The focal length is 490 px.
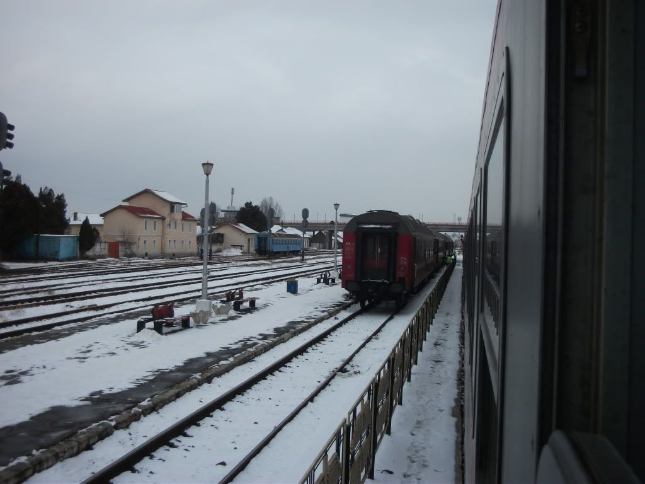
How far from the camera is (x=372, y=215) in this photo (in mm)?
17281

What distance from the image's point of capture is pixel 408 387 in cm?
941

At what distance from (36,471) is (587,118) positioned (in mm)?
6516

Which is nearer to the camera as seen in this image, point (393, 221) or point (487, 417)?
point (487, 417)

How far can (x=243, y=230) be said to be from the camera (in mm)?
68188

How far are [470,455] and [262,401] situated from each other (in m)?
4.44

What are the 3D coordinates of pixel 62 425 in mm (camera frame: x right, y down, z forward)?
(-3530, 2486, 6598)

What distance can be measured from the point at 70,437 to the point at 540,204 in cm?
680

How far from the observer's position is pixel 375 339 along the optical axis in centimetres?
1323

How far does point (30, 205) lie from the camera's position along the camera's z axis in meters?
41.7

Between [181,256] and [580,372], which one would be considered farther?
[181,256]

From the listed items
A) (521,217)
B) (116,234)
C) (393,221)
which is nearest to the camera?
(521,217)

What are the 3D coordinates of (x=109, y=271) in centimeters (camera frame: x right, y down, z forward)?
(-1399, 197, 3197)

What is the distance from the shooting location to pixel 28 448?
5.86 metres

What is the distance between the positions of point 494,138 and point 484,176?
3.18 ft

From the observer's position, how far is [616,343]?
3.01 feet

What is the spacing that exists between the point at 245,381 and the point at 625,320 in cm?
828

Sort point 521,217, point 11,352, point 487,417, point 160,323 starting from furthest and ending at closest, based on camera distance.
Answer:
point 160,323 > point 11,352 > point 487,417 > point 521,217

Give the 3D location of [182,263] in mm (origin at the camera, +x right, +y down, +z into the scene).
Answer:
(-12399, 1867, 42969)

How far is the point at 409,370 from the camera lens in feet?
32.0

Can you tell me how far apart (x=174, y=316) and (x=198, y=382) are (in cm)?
700

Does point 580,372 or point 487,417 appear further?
point 487,417

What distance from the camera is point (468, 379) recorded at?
20.0ft
